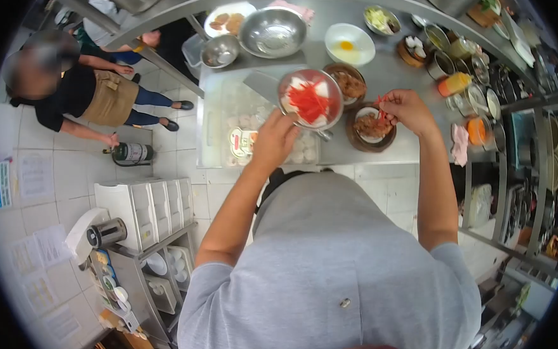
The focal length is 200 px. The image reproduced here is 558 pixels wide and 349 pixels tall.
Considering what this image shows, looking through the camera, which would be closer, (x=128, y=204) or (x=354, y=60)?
(x=354, y=60)

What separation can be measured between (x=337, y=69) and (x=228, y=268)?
0.65 meters

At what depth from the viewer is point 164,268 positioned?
3.547ft

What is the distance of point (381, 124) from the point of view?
20.97 inches

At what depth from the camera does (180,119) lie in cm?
156.0

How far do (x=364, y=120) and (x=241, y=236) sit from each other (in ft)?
1.54

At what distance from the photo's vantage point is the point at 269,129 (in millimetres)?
398

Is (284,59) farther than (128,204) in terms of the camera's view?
No

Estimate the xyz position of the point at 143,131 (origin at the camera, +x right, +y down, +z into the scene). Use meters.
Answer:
(-1.414, -0.433, 1.640)

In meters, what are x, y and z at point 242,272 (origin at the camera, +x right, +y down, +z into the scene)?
(-0.050, 0.134, 0.240)

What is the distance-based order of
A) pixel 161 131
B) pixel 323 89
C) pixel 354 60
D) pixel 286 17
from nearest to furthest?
1. pixel 323 89
2. pixel 286 17
3. pixel 354 60
4. pixel 161 131

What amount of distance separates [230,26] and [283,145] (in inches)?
26.31

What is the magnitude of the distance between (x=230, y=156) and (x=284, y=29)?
1.747 feet

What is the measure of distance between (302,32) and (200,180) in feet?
4.50

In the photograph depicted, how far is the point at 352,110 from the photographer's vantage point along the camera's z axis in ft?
1.92

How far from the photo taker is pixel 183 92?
148.9 centimetres

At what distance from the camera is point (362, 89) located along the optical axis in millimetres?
539

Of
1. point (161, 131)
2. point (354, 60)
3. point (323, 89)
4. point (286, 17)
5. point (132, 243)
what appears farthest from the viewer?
point (161, 131)

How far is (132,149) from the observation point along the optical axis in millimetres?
1172

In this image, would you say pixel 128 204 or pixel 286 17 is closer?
pixel 286 17

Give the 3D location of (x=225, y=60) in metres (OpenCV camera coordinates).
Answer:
(-0.203, -0.424, 0.616)

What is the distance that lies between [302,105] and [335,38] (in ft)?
1.44

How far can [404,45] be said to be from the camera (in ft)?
1.80
